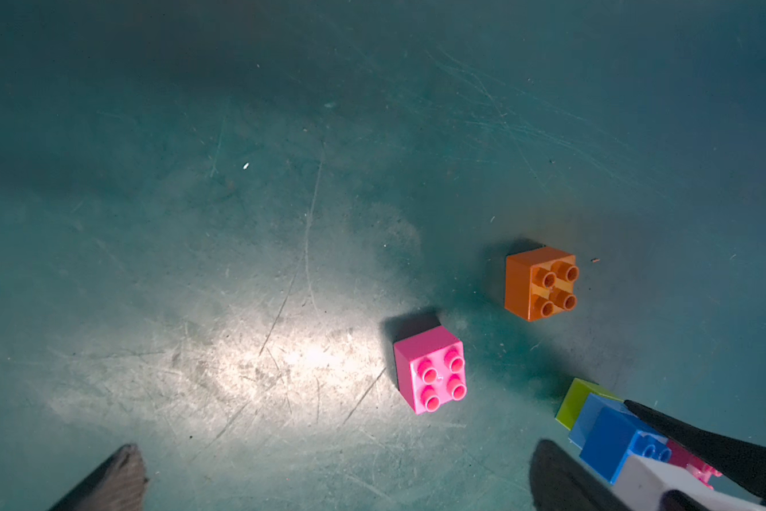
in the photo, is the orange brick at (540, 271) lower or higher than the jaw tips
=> higher
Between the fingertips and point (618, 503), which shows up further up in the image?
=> the fingertips
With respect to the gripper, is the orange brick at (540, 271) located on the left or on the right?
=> right
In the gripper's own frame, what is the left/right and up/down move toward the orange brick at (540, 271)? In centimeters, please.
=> 10.9 cm to the right; 2.9 cm down
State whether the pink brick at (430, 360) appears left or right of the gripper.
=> right
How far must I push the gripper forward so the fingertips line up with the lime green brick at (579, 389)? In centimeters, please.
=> around 11.9 cm
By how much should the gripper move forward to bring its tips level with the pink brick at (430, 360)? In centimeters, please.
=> around 8.2 cm
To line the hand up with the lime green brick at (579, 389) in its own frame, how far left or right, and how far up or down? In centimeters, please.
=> 16.1 cm to the right; 12.3 cm down
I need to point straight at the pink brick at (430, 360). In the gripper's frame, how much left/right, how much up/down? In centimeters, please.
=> 4.6 cm to the right; 6.0 cm down
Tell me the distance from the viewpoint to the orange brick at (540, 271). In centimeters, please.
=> around 20.7 cm
